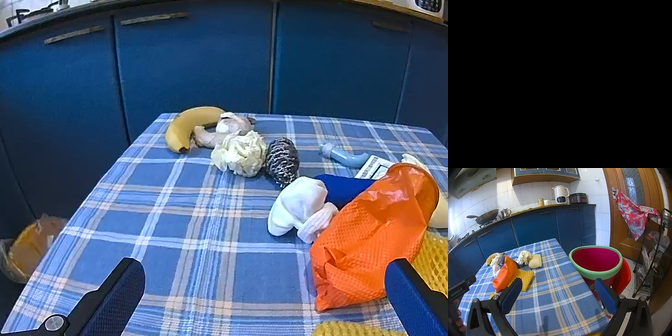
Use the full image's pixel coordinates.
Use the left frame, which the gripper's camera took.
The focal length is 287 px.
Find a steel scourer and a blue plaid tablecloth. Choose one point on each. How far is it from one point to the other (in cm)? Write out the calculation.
Steel scourer: at (282, 160), depth ~ 33.7 cm
Blue plaid tablecloth: at (191, 278), depth ~ 22.5 cm
Difference in the image plane ~ 13.4 cm
Depth difference = 33.7 - 22.5 = 11.2 cm
Total distance = sqrt(difference in the image plane**2 + depth difference**2) = sqrt(13.4**2 + 11.2**2) = 17.5 cm
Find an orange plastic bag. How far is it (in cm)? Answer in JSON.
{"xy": [371, 236], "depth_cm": 22.5}
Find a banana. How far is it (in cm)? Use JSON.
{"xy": [191, 125], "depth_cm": 43.4}
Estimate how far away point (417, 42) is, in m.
0.778
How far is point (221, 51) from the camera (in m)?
0.629
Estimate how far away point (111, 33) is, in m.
0.514
